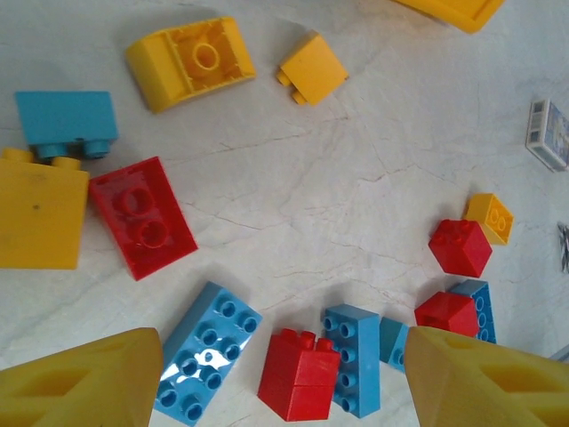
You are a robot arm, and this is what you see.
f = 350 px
The distance from the light blue plastic brick at (208, 340) to the small yellow-orange studded plastic brick at (311, 68) is 16.2 centimeters.
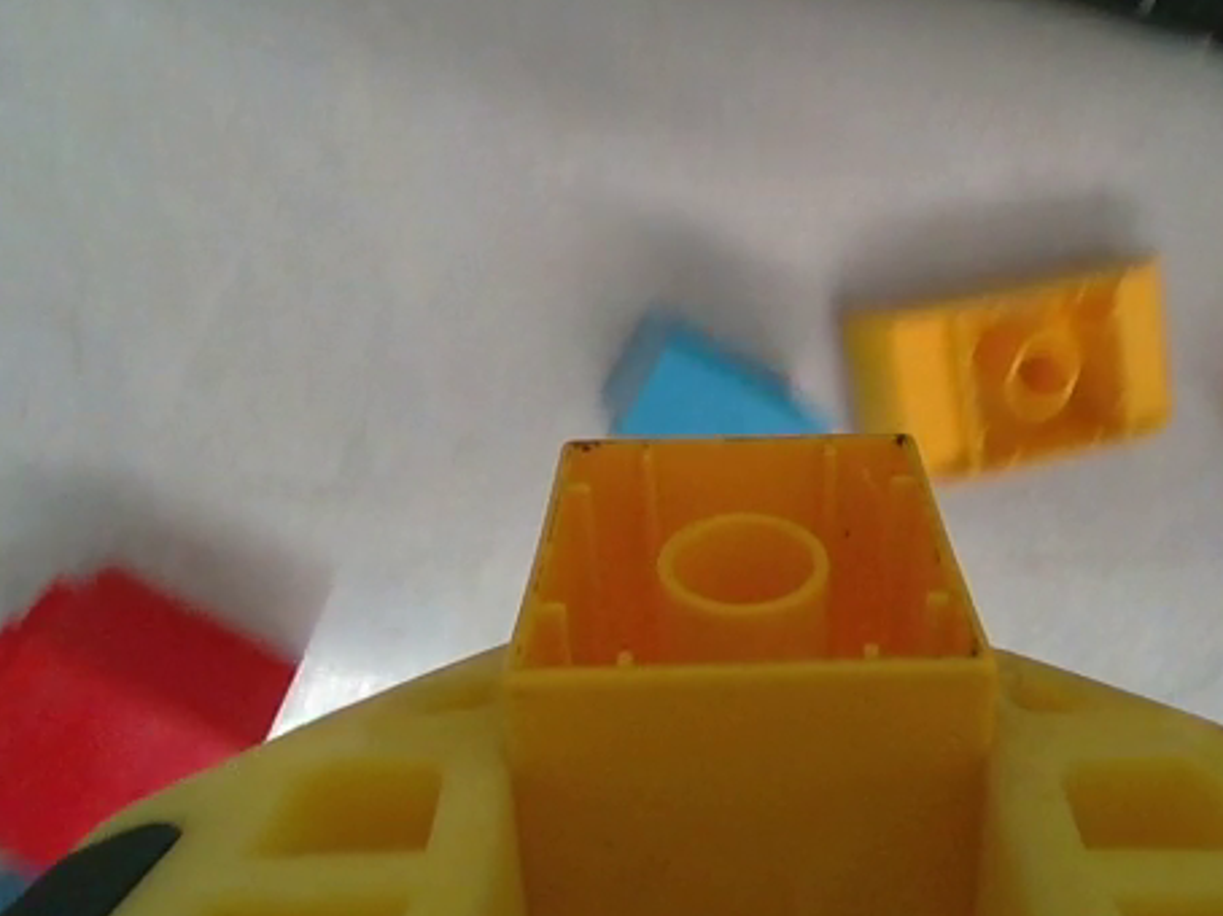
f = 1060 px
The distance from the small blue brick at (677, 386) to the yellow lego at (1046, 370) is 7.1 centimeters.
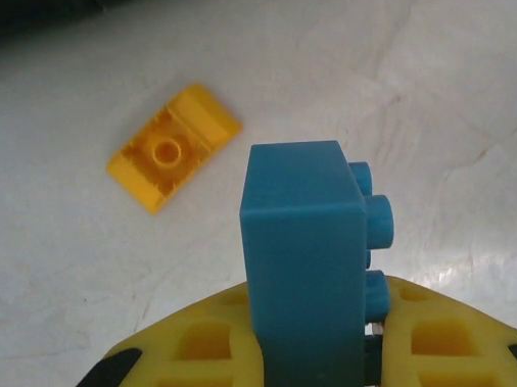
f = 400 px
The distance from the yellow lego at (192, 127) to the blue lego at (315, 219) is 13.8 centimeters.
